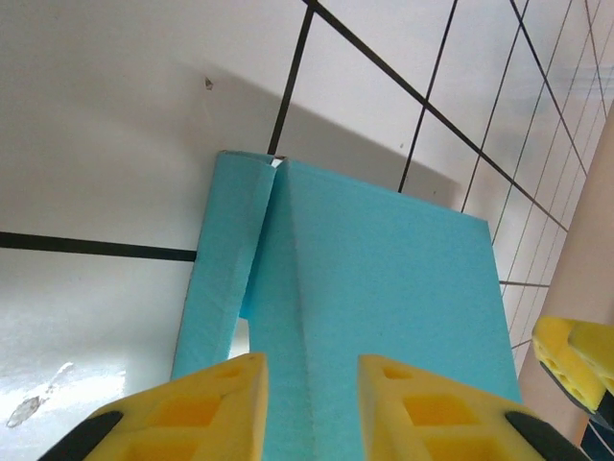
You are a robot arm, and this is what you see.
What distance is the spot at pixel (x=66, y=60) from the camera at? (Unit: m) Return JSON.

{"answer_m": 0.092}

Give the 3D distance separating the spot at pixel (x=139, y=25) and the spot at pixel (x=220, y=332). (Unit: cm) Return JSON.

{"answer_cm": 9.2}

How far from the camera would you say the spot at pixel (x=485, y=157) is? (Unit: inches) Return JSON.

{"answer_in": 11.8}

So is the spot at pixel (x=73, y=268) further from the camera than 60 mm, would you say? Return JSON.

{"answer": true}

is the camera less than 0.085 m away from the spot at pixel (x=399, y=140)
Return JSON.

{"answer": false}

